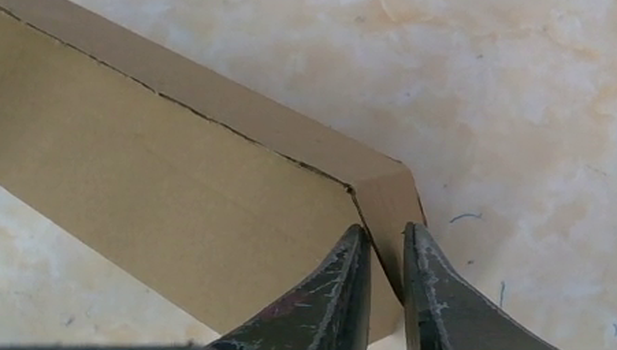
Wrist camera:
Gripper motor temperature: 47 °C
**Question:** What depth would a depth sensor at the camera report for the spot at (583, 21)?
**Answer:** 0.365 metres

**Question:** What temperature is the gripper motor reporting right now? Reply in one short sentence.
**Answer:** The gripper motor is reporting 47 °C.

**Question:** Kindly provide the distance between the point at pixel (69, 125) and the spot at (463, 313).
**Answer:** 0.173 metres

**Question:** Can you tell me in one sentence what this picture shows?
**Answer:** A dark two-fingered gripper is at the corner of a brown cardboard box or tray lying on a pale mottled surface.

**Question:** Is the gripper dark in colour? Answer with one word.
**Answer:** Yes

**Question:** Judge whether the point at pixel (69, 125) lies more than 0.42 metres away from the camera. Reply YES or NO.
**Answer:** NO

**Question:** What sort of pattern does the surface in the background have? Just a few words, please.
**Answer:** Mottled cream and beige, like marble

